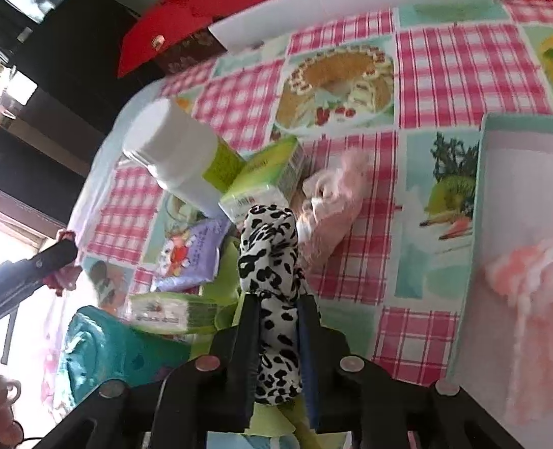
Along the camera's viewing axis, the green tissue pack at column 167, row 313 is 0.159 meters out.
Measured from the camera, the pale pink soft cloth at column 333, row 204 is 0.170 meters away.
The real-world distance between the pale pink soft cloth at column 333, row 204 and the spot at column 506, row 248 is approximately 0.103 meters.
The camera's distance to the green carton at column 264, row 181 comes out to 0.195 meters.
Of the leopard-print scrunchie at column 272, row 270 and the white tray at column 519, row 148, the shallower in depth is the leopard-print scrunchie.
The camera's distance to the spot at column 486, row 117 comes out to 0.142 meters.
The purple wipes pack at column 190, row 255 is at a depth of 0.237 meters.
